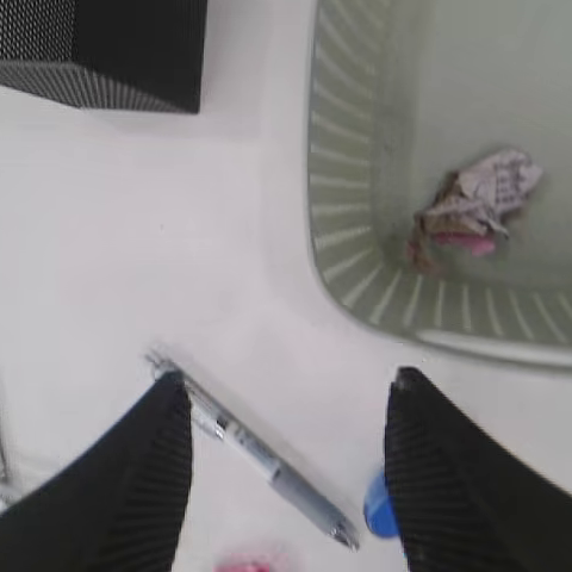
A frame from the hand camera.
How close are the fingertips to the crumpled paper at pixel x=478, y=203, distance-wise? 6.5 inches
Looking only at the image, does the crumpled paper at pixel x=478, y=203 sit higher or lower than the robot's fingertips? higher
